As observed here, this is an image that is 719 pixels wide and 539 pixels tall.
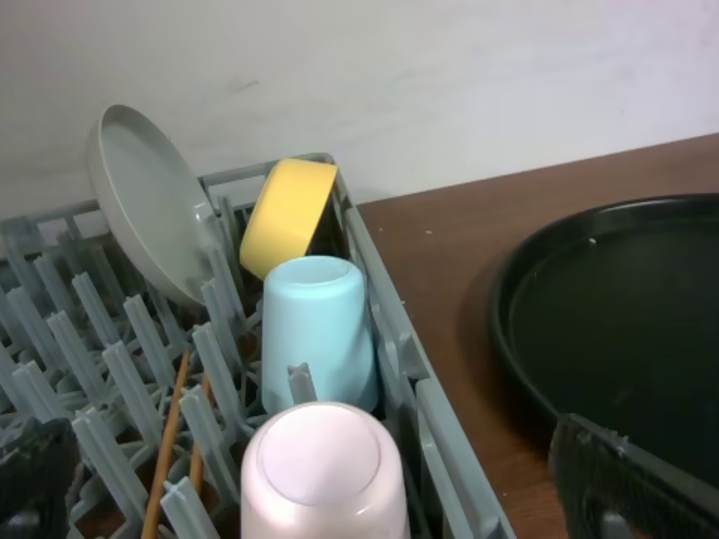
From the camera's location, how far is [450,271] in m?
0.461

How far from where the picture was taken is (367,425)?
0.185 meters

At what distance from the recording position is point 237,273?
439 millimetres

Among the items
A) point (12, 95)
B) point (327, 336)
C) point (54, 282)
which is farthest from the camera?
point (12, 95)

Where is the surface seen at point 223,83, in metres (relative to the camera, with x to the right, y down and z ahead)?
(-0.153, -0.210, 0.535)

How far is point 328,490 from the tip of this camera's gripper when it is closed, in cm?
8.1

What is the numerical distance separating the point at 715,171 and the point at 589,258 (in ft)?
0.811

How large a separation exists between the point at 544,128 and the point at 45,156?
1.976 feet

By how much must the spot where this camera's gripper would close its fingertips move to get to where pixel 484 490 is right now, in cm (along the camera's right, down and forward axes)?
(4.9, 3.7, 6.5)

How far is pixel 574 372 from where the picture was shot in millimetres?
331

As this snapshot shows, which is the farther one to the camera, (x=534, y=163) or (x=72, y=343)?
(x=534, y=163)

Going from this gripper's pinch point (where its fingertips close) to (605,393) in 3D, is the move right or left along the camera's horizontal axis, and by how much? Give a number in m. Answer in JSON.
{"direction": "right", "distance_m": 0.160}

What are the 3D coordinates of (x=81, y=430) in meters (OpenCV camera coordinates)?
(-0.132, 0.077, 0.220)

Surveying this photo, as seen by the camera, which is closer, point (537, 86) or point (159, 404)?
point (159, 404)

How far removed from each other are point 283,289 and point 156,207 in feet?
0.689

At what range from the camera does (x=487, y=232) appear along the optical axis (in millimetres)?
515

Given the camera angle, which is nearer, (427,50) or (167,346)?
(167,346)

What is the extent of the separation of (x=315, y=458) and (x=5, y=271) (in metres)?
0.459

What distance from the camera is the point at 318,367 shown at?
265 millimetres

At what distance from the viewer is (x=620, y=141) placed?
0.645 metres

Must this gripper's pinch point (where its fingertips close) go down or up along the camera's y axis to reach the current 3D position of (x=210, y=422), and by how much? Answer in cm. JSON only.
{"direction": "down", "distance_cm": 4.3}

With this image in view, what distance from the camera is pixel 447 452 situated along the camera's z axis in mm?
175

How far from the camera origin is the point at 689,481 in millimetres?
70

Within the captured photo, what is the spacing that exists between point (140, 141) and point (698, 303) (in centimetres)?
46.5

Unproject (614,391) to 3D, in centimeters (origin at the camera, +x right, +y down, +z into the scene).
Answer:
(15.7, 7.5, 31.2)

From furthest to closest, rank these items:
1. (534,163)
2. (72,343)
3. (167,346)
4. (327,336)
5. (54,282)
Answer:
(534,163) → (54,282) → (167,346) → (72,343) → (327,336)
